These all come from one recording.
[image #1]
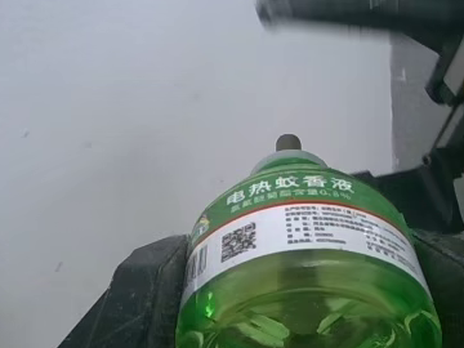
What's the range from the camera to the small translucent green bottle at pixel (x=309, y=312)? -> 7.2 cm, roughly.
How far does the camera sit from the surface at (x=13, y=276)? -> About 20.7 cm.
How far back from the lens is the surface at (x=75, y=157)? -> Estimated at 23.4 cm.
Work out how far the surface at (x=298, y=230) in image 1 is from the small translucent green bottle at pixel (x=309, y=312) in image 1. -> About 1.2 cm.
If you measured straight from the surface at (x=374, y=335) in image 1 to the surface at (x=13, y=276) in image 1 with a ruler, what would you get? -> About 17.2 cm.
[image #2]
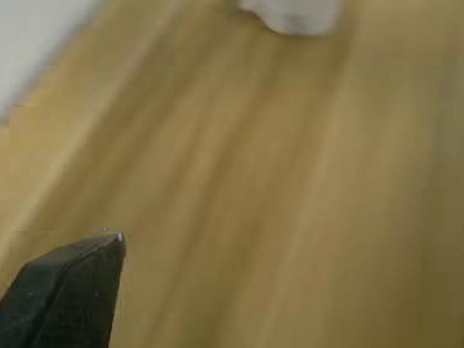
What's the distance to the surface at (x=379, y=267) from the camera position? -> 26.3 cm, roughly.
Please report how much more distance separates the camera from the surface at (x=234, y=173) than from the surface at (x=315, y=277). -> 4.3 cm farther.
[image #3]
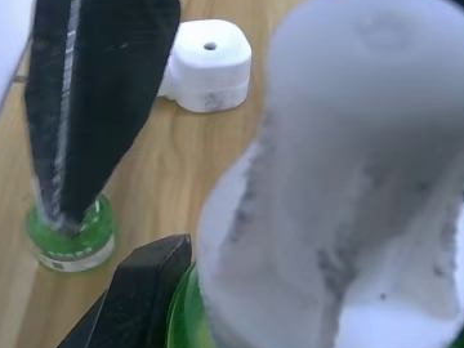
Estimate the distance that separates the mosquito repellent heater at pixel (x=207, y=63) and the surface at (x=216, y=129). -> Around 4.5 cm.
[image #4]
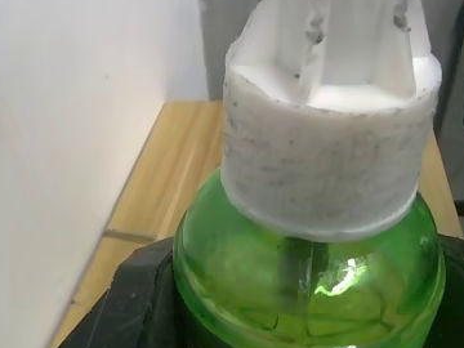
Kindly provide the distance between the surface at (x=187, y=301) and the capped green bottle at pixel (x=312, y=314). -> It comes to 1.8 cm.
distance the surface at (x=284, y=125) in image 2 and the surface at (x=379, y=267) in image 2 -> They're about 11.2 cm apart.
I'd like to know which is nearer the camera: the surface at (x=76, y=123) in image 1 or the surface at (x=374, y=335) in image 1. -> The surface at (x=374, y=335) in image 1, by the look of it.
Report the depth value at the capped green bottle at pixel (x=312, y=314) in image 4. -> It's 6.4 cm away.
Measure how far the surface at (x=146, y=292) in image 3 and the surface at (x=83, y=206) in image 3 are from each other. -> I'd say 1.5 cm.
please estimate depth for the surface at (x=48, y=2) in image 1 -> 22.3 cm from the camera.
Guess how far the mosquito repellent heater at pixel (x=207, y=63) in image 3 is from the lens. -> It's 34.0 cm away.
